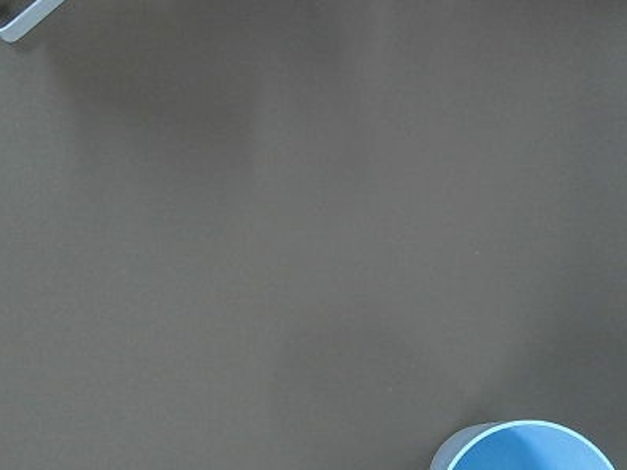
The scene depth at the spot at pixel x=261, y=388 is 365 millimeters.
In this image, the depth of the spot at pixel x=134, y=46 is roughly 392 millimeters.
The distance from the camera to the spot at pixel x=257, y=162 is 382 millimeters.
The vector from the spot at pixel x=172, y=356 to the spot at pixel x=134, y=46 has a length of 161 millimeters.
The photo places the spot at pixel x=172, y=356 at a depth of 367 millimeters.
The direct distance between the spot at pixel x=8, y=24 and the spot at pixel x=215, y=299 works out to 172 millimeters.
